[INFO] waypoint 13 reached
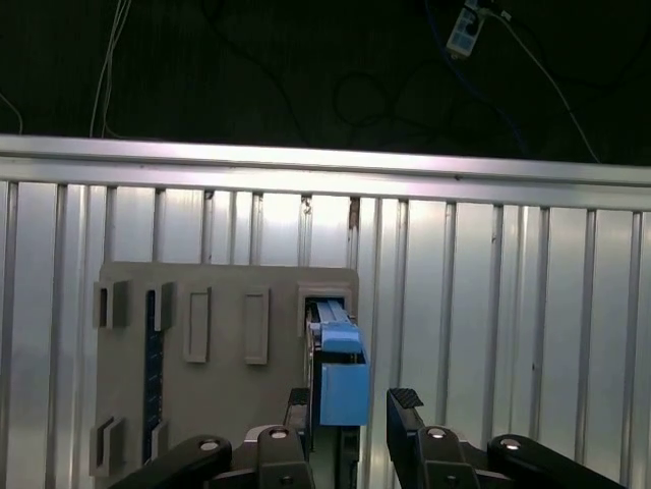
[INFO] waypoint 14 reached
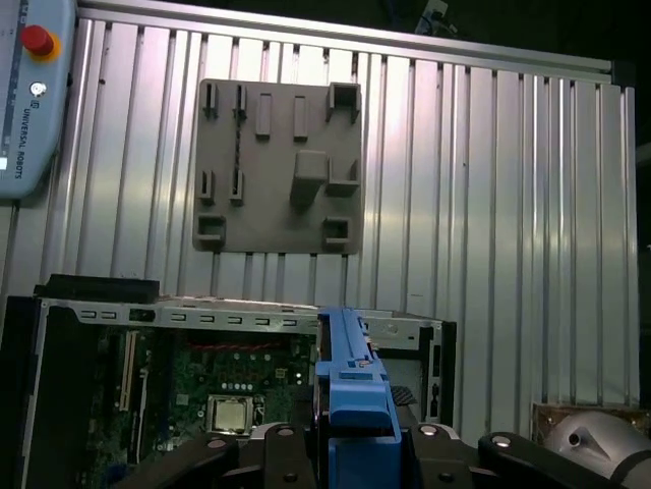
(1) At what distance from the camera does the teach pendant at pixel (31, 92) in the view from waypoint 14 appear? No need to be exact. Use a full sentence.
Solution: The camera sees the teach pendant at pixel (31, 92) in the view from waypoint 14 at a depth of 0.45 meters.
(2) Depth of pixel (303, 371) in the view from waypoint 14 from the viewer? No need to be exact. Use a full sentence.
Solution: The camera depth at pixel (303, 371) in the view from waypoint 14 is 0.48 meters.
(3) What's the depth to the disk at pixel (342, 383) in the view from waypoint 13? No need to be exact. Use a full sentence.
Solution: Along the camera's viewing axis, the disk at pixel (342, 383) in the view from waypoint 13 is 0.17 meters out.
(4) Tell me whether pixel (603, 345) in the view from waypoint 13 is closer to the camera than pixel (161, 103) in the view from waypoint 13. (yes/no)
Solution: yes
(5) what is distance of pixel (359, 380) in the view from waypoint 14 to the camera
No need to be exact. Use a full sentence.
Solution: From where the picture was taken, pixel (359, 380) in the view from waypoint 14 is about 0.13 meters away.
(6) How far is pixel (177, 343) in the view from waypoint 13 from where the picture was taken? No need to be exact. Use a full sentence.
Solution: The camera depth at pixel (177, 343) in the view from waypoint 13 is 0.32 meters.
